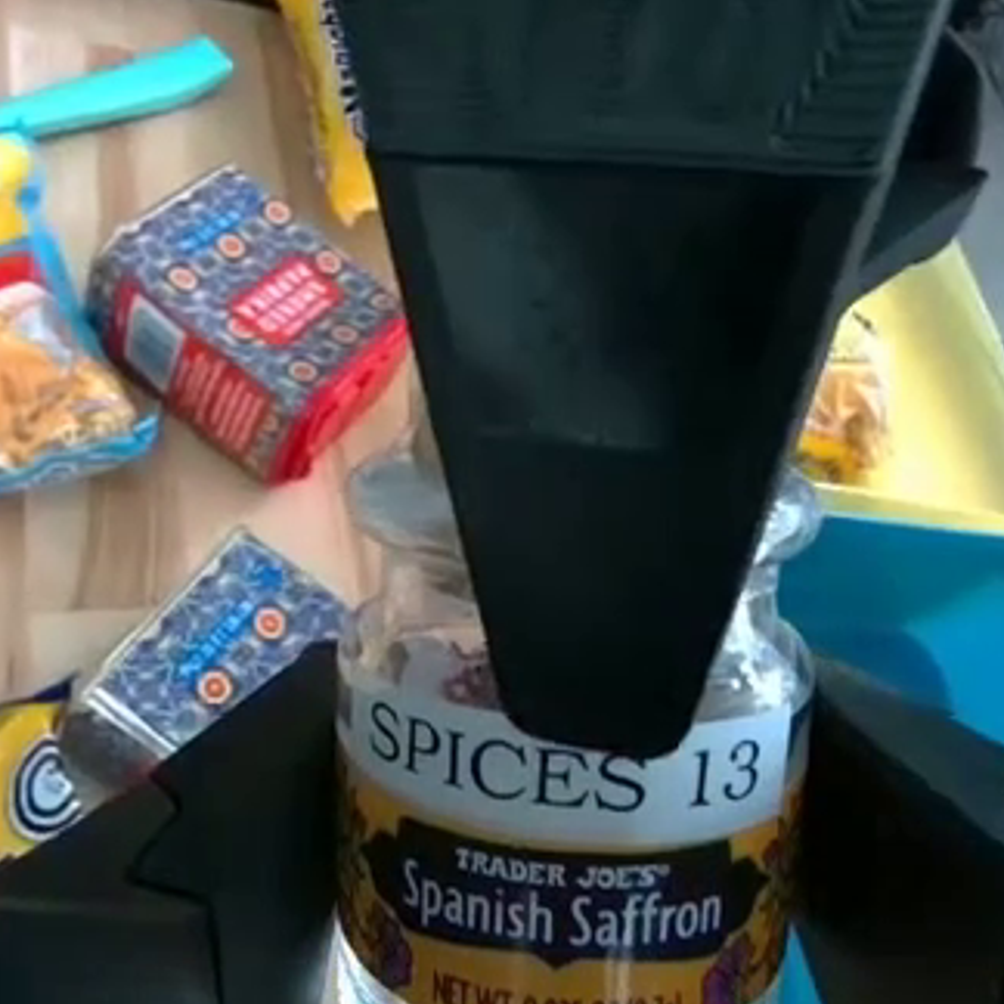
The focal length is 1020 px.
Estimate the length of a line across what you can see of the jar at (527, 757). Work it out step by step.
True span ~ 3.7 cm
Endpoints: (338, 751), (803, 768)
Span in pixels = sqrt((803 - 338)**2 + (768 - 751)**2) = 465 px
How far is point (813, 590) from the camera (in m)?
0.374
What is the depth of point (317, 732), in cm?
8.4
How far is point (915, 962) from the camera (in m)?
0.072
